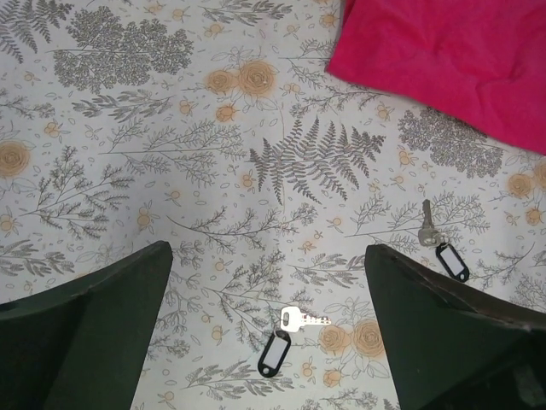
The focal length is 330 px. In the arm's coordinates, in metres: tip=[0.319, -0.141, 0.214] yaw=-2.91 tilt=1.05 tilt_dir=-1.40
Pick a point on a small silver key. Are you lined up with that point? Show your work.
Small silver key: pixel (296, 319)
Spot straight below the gripper: (251, 259)
Error right in the picture ≈ 0.047 m
Error up in the picture ≈ -0.062 m
Picture right, in the arm's axes = (cos(yaw), sin(yaw)) = (cos(-2.91), sin(-2.91)) = (-0.973, -0.230)
Picture up, in the arm's axes = (-sin(yaw), cos(yaw)) = (0.230, -0.973)
Move = error right · picture right + error up · picture up = 0.047 · (-0.973, -0.230) + (-0.062) · (0.230, -0.973) = (-0.060, 0.050) m
Goal = tip + move = (0.319, -0.141) + (-0.060, 0.050) = (0.259, -0.091) m
Distance to move = √((-0.060)² + 0.050²) = 0.078 m
Lined up (within 0.02 m)? 0.078 ≥ 0.02, so no
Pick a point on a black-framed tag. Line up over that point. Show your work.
Black-framed tag: pixel (271, 359)
Spot straight below the gripper: (251, 259)
Error right in the picture ≈ 0.021 m
Error up in the picture ≈ -0.100 m
Picture right, in the arm's axes = (cos(yaw), sin(yaw)) = (cos(-2.91), sin(-2.91)) = (-0.973, -0.230)
Picture up, in the arm's axes = (-sin(yaw), cos(yaw)) = (0.230, -0.973)
Move = error right · picture right + error up · picture up = 0.021 · (-0.973, -0.230) + (-0.100) · (0.230, -0.973) = (-0.043, 0.092) m
Goal = tip + move = (0.319, -0.141) + (-0.043, 0.092) = (0.276, -0.049) m
Distance to move = √((-0.043)² + 0.092²) = 0.102 m
Lined up before moving (within 0.02 m)? 0.102 ≥ 0.02, so no
